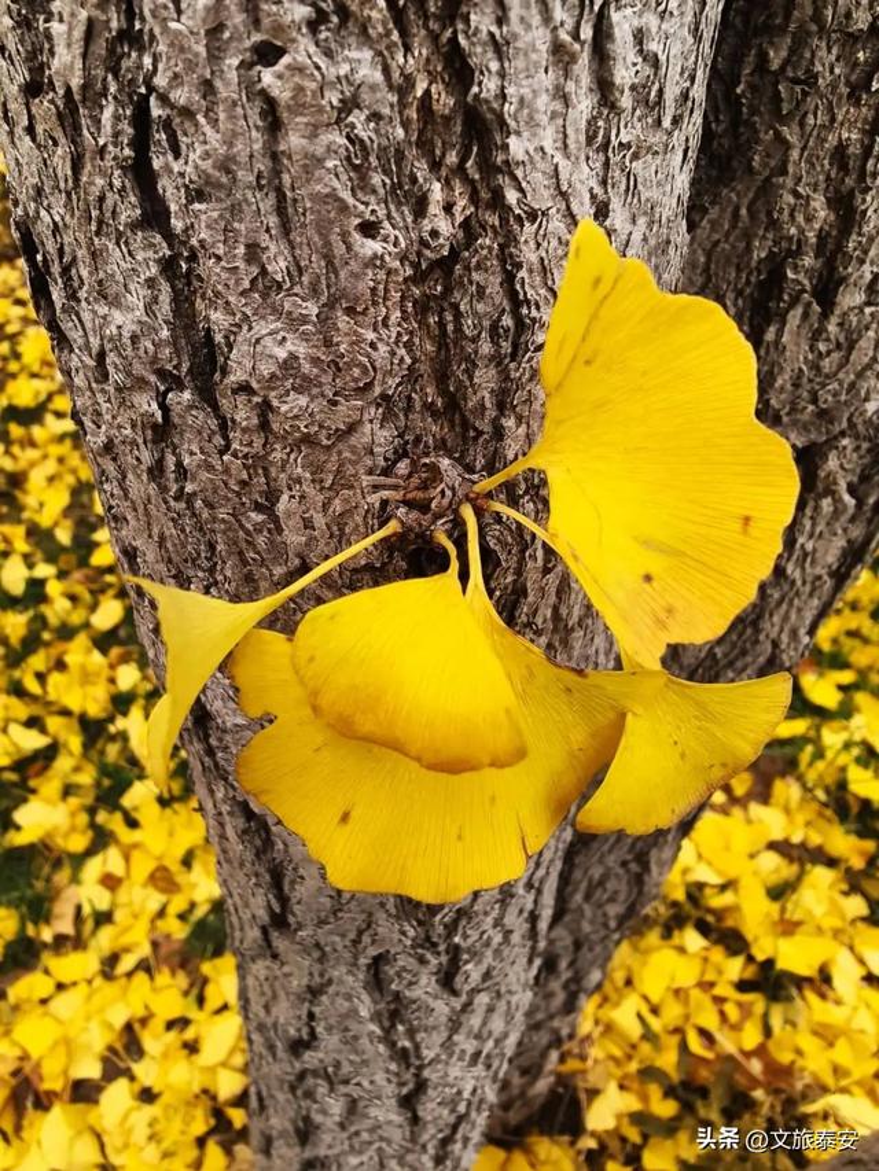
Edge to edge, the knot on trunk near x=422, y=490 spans 0.014 m.
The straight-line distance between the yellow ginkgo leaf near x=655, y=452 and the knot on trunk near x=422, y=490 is 0.051 m.
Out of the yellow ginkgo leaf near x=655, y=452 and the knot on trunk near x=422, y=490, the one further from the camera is the knot on trunk.
